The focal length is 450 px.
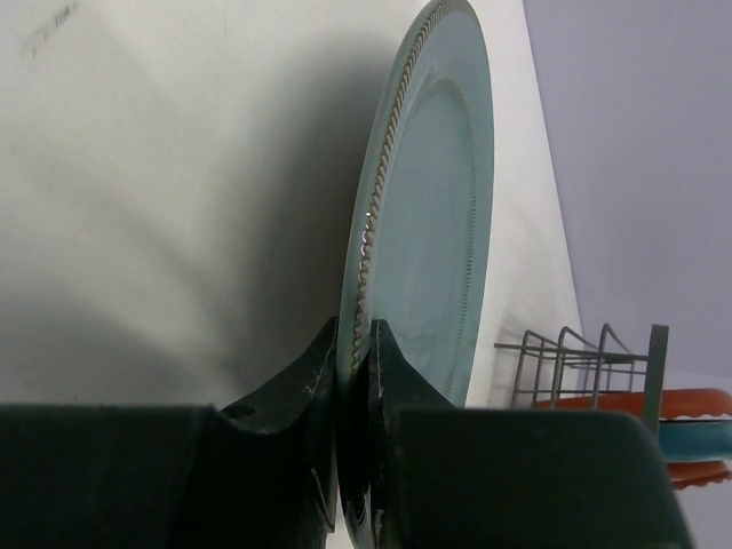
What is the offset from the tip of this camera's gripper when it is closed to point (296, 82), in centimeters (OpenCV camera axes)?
(-2.2, -8.4, 0.6)

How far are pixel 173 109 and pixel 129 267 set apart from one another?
4.3 centimetres

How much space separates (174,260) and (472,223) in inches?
6.94

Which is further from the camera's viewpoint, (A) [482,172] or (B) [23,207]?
(A) [482,172]

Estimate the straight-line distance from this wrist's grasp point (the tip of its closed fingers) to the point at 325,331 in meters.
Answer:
0.03

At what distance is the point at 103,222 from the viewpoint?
0.349 feet

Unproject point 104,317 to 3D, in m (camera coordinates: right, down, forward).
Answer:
(-0.066, 0.011, 0.108)

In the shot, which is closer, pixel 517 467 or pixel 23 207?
pixel 517 467

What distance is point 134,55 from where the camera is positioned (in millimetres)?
109

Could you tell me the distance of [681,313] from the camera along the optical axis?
23.25 inches

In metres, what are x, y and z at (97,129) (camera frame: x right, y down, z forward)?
(-0.065, -0.033, 0.103)

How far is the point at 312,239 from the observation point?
6.62 inches

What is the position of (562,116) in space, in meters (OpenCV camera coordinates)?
(0.177, -0.148, 0.425)

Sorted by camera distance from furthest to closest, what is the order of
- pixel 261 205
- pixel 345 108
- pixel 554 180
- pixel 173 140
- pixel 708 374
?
pixel 708 374 > pixel 554 180 > pixel 345 108 > pixel 261 205 > pixel 173 140

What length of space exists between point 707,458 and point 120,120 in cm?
40.1

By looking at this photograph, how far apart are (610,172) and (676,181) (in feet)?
0.20

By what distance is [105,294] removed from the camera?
0.355 feet

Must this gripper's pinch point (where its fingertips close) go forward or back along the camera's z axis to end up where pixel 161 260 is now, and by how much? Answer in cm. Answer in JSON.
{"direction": "back", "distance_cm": 3.0}

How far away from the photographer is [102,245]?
107 mm

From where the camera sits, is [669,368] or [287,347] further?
[669,368]

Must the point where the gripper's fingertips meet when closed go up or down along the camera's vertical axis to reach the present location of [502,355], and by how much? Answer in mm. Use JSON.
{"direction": "down", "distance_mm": 52}

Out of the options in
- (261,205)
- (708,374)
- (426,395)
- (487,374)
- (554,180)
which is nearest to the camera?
(426,395)

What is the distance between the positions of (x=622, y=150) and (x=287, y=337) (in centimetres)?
40.5

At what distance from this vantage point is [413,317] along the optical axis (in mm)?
214

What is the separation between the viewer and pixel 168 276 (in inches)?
4.78

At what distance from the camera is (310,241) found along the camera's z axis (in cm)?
16.7

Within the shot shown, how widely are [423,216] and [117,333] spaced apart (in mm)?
137
